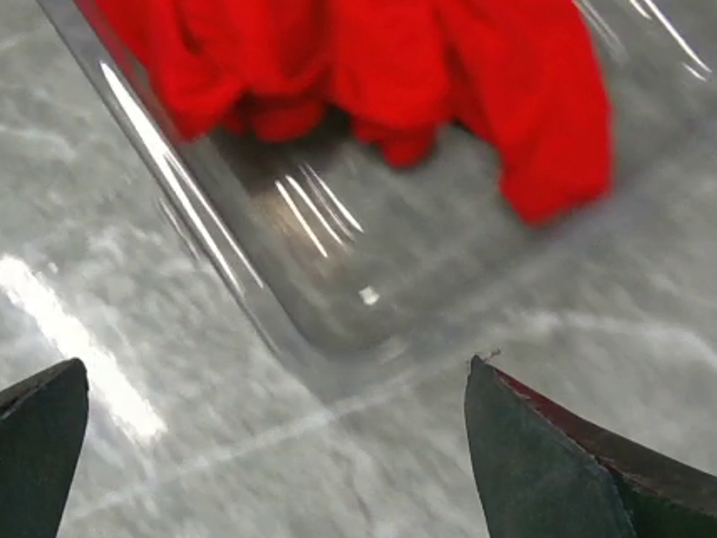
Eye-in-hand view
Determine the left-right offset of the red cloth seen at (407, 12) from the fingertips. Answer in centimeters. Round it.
Right: 6 centimetres

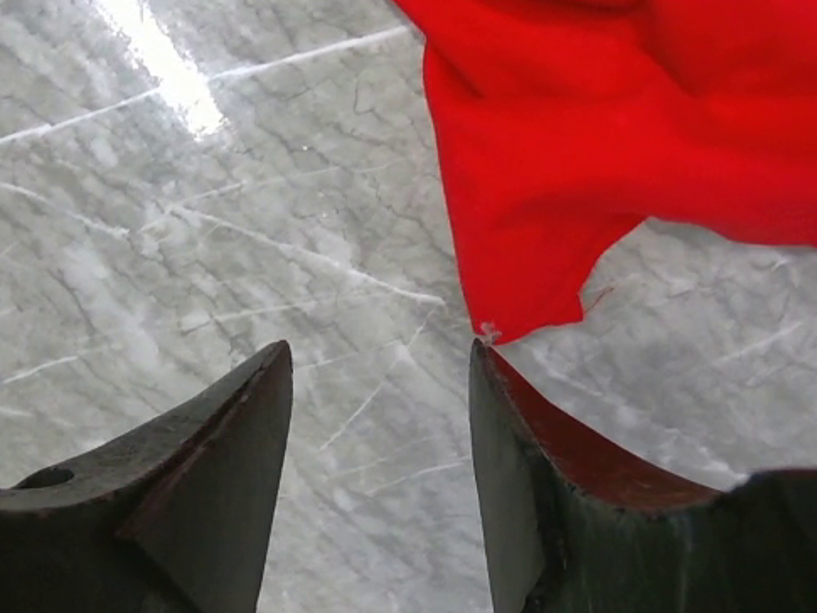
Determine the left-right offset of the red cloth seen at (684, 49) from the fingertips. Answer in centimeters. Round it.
Right: 8 centimetres

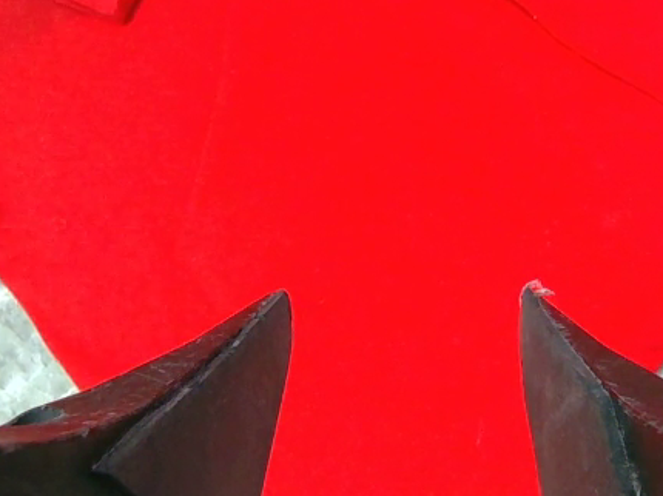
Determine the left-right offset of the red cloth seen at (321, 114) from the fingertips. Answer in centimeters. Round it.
Left: 4 centimetres

